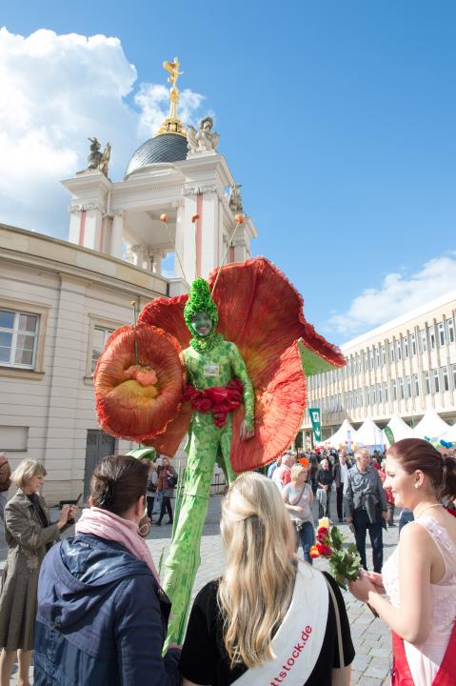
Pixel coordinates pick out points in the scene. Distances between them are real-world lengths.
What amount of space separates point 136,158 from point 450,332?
27.8m

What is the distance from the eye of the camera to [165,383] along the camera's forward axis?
3342 millimetres

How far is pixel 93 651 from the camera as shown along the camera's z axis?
1.39 metres

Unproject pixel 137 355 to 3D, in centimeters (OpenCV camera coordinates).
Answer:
(-66, 9, 334)

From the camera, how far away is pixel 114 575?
143cm

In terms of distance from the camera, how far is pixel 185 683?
4.72ft

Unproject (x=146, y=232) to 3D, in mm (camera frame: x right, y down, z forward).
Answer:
(-4899, -6636, 27562)

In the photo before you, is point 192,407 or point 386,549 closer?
point 192,407

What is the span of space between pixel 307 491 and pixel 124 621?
564 cm

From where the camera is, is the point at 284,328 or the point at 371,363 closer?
the point at 284,328

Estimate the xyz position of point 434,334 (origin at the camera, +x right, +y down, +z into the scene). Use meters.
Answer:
(17.74, -0.69, 39.56)

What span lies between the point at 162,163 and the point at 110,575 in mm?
26086

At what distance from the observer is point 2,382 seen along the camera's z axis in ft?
42.9

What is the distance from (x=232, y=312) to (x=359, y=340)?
4981cm

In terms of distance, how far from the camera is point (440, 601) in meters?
1.78

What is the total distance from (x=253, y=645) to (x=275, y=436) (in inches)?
72.5

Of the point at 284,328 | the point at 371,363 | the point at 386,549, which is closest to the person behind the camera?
the point at 284,328

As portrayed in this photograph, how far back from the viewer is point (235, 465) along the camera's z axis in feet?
10.5

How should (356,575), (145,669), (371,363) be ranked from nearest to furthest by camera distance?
(145,669) < (356,575) < (371,363)

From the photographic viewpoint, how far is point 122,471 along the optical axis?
1729 mm

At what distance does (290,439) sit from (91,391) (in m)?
12.7

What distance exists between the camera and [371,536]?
624 centimetres

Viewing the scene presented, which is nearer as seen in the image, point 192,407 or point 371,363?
point 192,407
